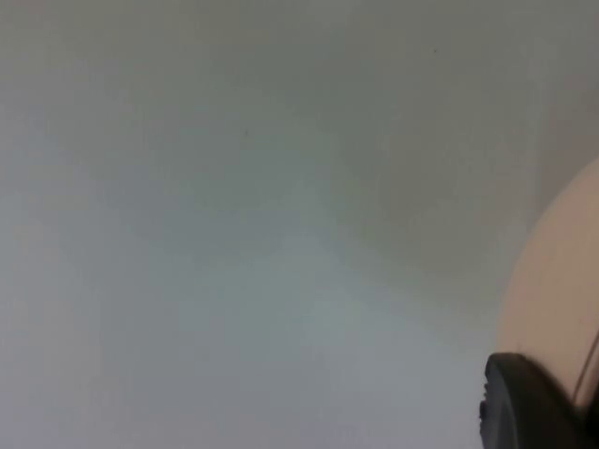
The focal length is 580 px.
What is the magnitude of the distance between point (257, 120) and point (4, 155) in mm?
87

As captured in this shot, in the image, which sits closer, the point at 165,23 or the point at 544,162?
the point at 165,23

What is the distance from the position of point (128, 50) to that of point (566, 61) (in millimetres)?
151

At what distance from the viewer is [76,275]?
0.21 meters

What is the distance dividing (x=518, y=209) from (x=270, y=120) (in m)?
0.10

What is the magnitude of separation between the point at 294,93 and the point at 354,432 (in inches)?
5.39

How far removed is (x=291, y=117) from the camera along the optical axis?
203 millimetres

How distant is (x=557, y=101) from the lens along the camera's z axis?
0.21 metres

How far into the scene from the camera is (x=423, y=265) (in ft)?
0.72

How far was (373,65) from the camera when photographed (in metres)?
0.20

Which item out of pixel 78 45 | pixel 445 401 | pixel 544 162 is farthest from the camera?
pixel 445 401

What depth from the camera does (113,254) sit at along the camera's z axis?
0.691ft

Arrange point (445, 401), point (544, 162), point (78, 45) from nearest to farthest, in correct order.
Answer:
1. point (78, 45)
2. point (544, 162)
3. point (445, 401)

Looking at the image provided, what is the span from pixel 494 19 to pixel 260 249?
11.4 centimetres

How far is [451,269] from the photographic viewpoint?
222mm

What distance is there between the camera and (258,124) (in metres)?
0.20

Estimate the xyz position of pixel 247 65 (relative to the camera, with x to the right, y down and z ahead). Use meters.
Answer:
(-0.018, -0.054, 0.198)

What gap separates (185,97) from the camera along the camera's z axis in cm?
19.9

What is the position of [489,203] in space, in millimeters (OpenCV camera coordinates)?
(71, -8, 217)

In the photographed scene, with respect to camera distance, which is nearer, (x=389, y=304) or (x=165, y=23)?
(x=165, y=23)

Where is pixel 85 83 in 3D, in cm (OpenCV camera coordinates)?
(-7.1, -4.7, 19.6)

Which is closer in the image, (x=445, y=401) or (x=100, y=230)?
(x=100, y=230)

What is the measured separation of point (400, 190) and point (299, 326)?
2.56 inches
